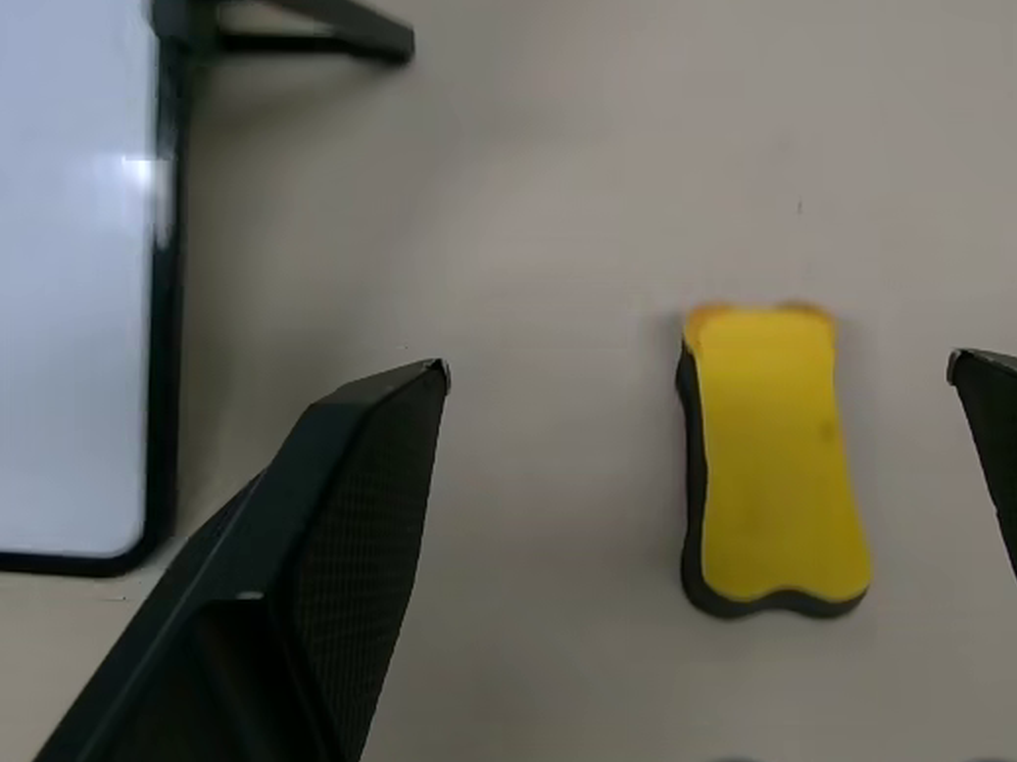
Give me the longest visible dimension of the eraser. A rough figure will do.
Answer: 7 cm
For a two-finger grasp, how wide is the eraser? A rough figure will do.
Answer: 4 cm
